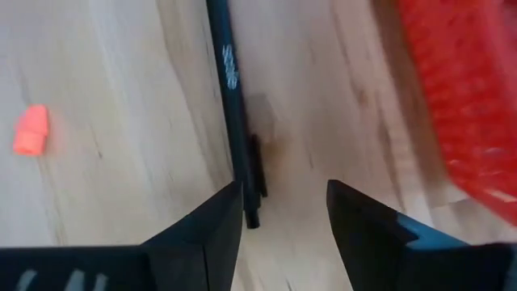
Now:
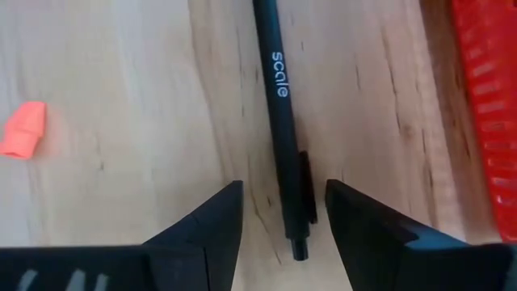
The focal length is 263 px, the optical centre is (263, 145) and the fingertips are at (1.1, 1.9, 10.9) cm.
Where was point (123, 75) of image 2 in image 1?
[110, 76]
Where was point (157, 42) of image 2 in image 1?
[136, 43]
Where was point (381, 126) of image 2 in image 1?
[337, 95]
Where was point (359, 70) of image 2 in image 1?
[313, 47]
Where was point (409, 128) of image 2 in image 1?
[362, 92]
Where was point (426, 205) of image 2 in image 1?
[385, 160]
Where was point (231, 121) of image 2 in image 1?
[206, 107]
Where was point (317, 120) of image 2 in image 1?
[277, 97]
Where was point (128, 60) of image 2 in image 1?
[113, 62]
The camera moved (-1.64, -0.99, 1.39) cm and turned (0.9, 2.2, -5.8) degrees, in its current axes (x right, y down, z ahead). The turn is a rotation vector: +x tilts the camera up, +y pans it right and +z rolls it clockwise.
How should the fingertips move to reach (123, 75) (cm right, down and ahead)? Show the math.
In image 1: (110, 76)
Lens distortion: small
Corrected for the turn = (110, 76) rotated by (-0.9, -2.2, 5.8) degrees = (105, 63)
Disparity in x = 105 - 123 = -18 px
Pixels from centre = 105 - 263 = -158 px
Depth = (focal length × move right - pixels from centre × move ahead) / disparity = (263 × (-1.64) - (-158) × 1.39) / (-18) = (-431.32 - (-219.62)) / (-18) = -211.7 / (-18) = 11.8 cm
Right of the camera = (x - centre x) × depth / focal length = (123 - 263) × 11.8 / 263 = -6.3 cm
Down from the camera = (y - centre y) × depth / focal length = (75 - 145) × 11.8 / 263 = -3.1 cm
Offset = (right, down, depth) - fingertips = (-6.3, -3.1, 11.8) - (1.1, 1.9, 10.9) = (-7.4, -5.0, 0.9) cm
Between the fingers? no
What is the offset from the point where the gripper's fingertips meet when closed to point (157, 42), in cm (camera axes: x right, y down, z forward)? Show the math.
In image 1: (136, 43)
Lens distortion: small
Corrected for the turn = (136, 43) rotated by (-0.9, -2.2, 5.8) degrees = (135, 33)
Disparity in x = 135 - 157 = -22 px
Pixels from centre = 135 - 263 = -128 px
Depth = (focal length × move right - pixels from centre × move ahead) / disparity = (263 × (-1.64) - (-128) × 1.39) / (-22) = (-431.32 - (-177.92)) / (-22) = -253.4 / (-22) = 11.5 cm
Right of the camera = (x - centre x) × depth / focal length = (157 - 263) × 11.5 / 263 = -4.6 cm
Down from the camera = (y - centre y) × depth / focal length = (42 - 145) × 11.5 / 263 = -4.5 cm
Offset = (right, down, depth) - fingertips = (-4.6, -4.5, 11.5) - (1.1, 1.9, 10.9) = (-5.7, -6.4, 0.6) cm
Between the fingers? no
